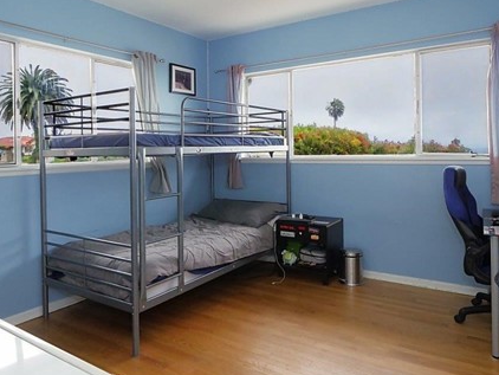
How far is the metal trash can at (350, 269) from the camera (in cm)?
358.2
